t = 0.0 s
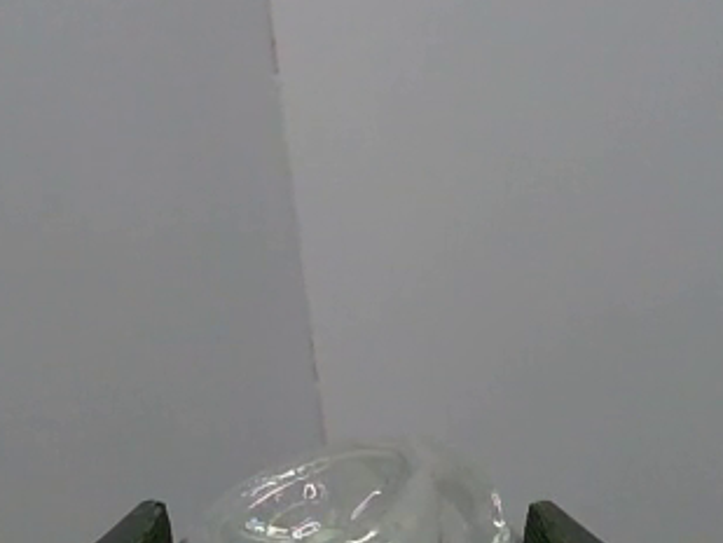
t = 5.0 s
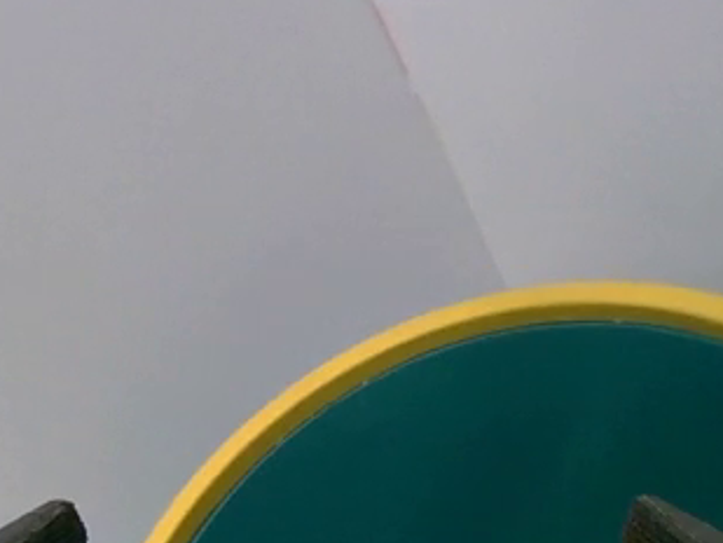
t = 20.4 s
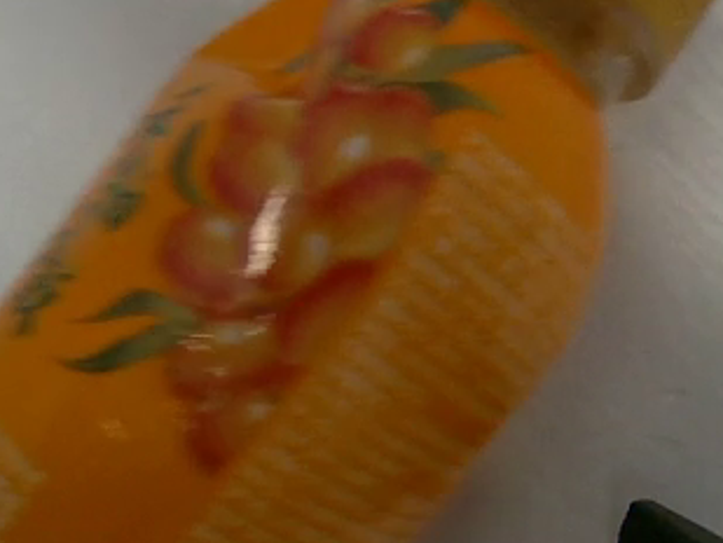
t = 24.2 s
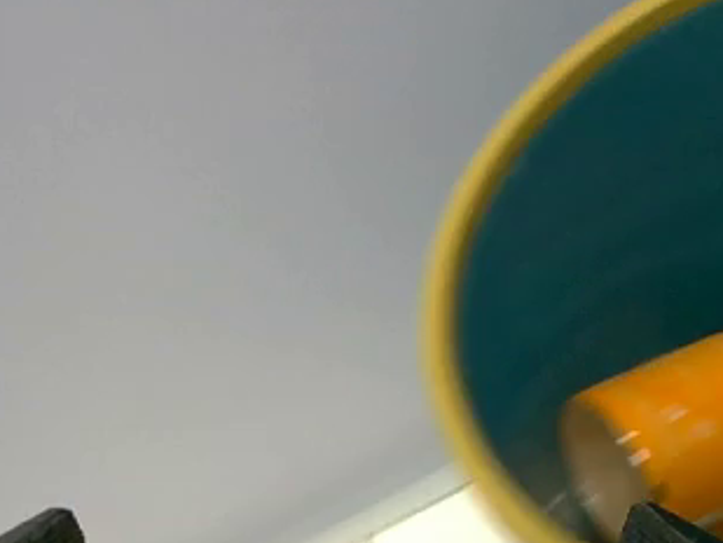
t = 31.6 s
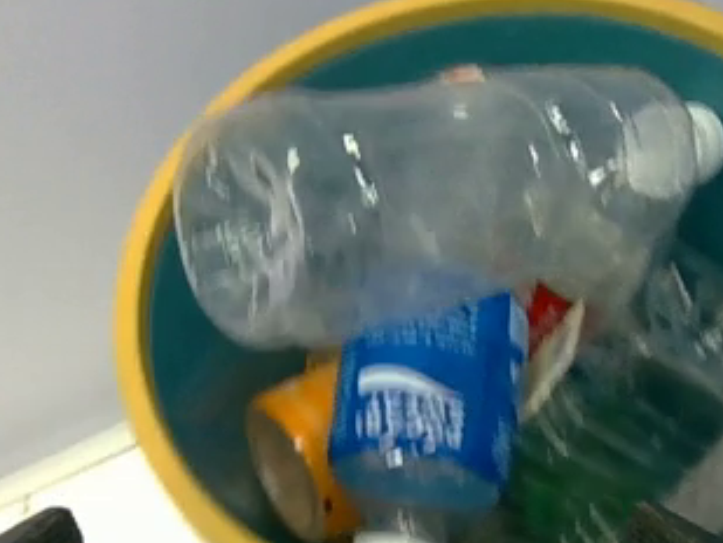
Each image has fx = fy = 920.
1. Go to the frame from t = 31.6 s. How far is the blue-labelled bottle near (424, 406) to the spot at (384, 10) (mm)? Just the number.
159
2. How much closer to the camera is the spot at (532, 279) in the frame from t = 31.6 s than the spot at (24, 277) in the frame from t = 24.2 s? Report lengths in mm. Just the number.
151
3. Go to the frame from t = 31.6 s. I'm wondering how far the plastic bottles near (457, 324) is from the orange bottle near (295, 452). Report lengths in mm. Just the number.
78
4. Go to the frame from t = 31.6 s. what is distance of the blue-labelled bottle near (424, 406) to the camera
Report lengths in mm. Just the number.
293
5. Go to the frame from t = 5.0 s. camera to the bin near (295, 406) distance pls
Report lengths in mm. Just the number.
322
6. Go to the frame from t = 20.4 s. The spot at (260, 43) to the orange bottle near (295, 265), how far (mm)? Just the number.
30
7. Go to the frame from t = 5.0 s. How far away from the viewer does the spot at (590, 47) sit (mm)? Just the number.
377
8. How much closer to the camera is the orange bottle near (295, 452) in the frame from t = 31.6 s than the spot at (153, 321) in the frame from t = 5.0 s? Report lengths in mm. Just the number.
53
